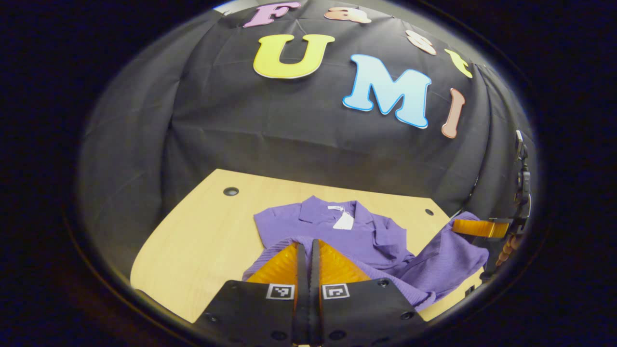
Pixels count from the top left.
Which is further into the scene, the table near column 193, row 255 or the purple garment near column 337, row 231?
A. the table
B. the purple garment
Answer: B.
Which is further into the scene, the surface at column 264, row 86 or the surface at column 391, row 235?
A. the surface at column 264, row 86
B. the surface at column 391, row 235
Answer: A.
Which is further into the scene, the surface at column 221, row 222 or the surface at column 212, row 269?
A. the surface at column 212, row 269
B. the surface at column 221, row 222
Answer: B.
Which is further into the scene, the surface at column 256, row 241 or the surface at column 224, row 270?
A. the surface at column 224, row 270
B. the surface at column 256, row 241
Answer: B.
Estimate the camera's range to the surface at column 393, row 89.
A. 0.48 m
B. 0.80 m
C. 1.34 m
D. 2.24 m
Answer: A.
